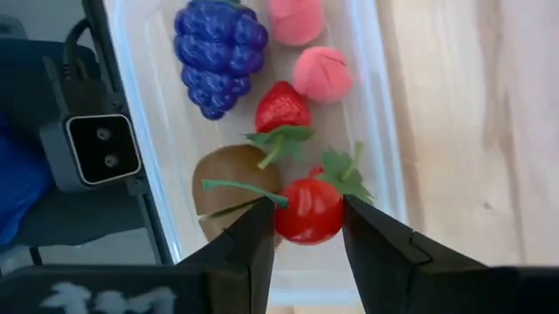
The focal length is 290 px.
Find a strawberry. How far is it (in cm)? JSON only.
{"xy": [282, 117], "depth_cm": 14.7}
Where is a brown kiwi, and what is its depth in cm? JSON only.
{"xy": [230, 165], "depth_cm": 15.2}
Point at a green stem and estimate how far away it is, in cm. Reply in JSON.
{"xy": [280, 200], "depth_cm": 10.2}
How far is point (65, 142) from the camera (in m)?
0.160
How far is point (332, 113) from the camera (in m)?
0.169
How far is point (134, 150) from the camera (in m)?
0.198
